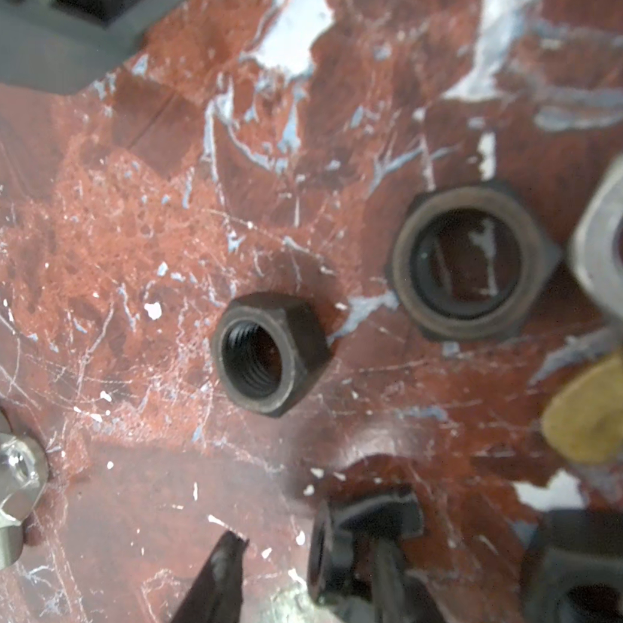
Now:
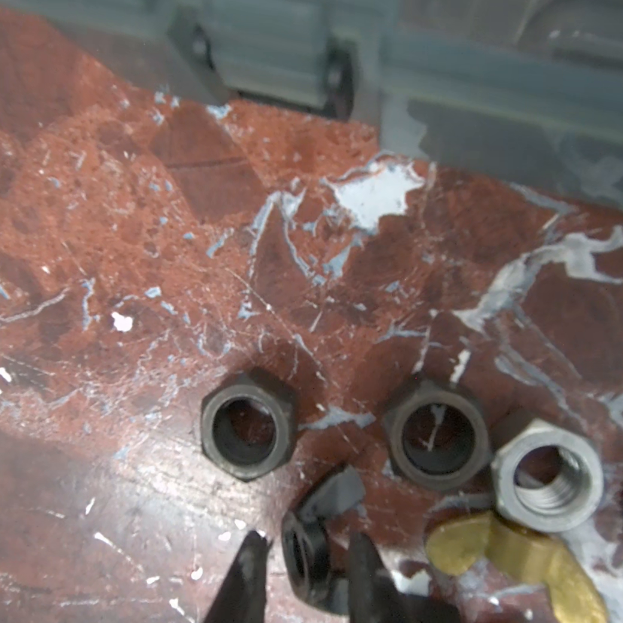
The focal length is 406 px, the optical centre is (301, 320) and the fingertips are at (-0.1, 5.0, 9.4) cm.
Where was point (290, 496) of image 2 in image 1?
[353, 423]
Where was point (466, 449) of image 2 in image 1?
[520, 261]
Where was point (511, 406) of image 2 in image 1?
[594, 172]
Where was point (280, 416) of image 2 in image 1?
[274, 327]
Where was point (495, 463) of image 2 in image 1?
[575, 261]
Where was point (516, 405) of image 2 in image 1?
[601, 166]
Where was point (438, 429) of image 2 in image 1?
[495, 262]
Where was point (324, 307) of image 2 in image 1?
[298, 190]
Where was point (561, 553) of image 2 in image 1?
out of view
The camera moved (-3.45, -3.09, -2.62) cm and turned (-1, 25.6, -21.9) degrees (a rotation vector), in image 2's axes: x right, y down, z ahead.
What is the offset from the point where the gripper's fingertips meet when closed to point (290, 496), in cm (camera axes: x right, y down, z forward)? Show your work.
Same point in image 1: (353, 423)
Lens distortion: small
Without the rotation = (353, 423) rotated by (1, -25.6, 21.9) degrees = (127, 399)
Disparity in x = 127 - 290 = -163 px
Pixels from centre = 127 - 301 = -174 px
Depth = (focal length * move right - pixels from centre * move ahead) / disparity = (406 * (-3.45) - (-174) * (-2.62)) / (-163) = (-1400.7 - 455.88) / (-163) = -1856.58 / (-163) = 11.4 cm
Right of the camera ≈ -0.3 cm
Down from the camera ≈ 4.6 cm
Offset = (right, down, depth) - fingertips = (-0.3, 4.6, 11.4) - (-0.1, 5.0, 9.4) = (-0.2, -0.4, 2.0) cm
Between the fingers? no
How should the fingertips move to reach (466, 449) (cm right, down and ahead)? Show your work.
Same point in image 1: (520, 261)
Lens distortion: small
Without the rotation = (520, 261) rotated by (1, -25.6, 21.9) degrees = (331, 305)
Disparity in y = 305 - 449 = -144 px
Pixels from centre = 305 - 320 = -15 px
Depth = (focal length * move down - pixels from centre * move ahead) / disparity = (406 * (-3.09) - (-15) * (-2.62)) / (-144) = (-1254.54 - 39.3) / (-144) = -1293.84 / (-144) = 9.0 cm
Right of the camera ≈ 3.6 cm
Down from the camera ≈ 2.7 cm
Offset = (right, down, depth) - fingertips = (3.6, 2.7, 9.0) - (-0.1, 5.0, 9.4) = (3.7, -2.3, -0.4) cm
Between the fingers? no
